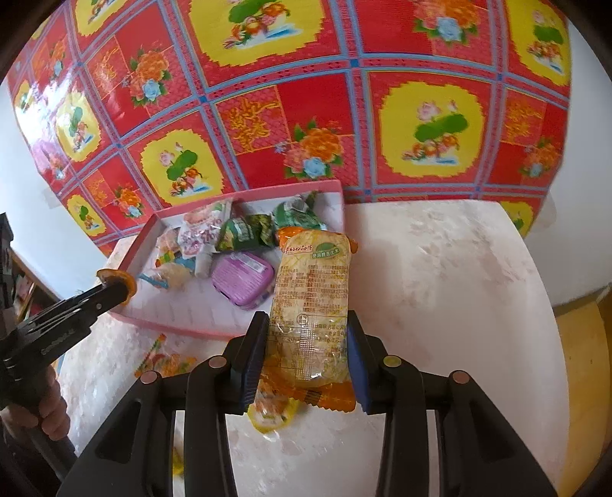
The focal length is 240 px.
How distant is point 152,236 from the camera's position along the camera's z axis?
29.4cm

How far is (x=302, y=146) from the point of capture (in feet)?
0.73

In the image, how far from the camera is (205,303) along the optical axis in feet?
0.69

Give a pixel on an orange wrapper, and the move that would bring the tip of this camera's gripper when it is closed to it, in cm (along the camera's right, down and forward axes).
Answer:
(165, 361), offset (-11.8, 5.1, 2.5)

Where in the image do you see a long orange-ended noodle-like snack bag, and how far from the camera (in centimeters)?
[312, 298], 11.2 centimeters

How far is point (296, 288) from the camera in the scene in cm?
11.7

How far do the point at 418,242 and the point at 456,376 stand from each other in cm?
16.2

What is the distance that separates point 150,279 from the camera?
0.714 feet

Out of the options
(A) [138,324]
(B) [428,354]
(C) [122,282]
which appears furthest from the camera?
(A) [138,324]

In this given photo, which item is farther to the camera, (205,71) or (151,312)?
(151,312)

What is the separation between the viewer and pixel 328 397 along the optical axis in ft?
0.30

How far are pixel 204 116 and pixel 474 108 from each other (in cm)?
27.4

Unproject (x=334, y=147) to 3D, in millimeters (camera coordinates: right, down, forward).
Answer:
(28, -110, 219)

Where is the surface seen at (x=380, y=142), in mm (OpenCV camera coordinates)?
(73, -114, 207)

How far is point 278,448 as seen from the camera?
4.72 inches

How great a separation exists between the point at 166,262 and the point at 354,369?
0.24m

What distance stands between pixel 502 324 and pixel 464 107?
0.20 meters

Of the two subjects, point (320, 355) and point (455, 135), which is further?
point (455, 135)

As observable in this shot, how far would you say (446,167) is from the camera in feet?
0.70
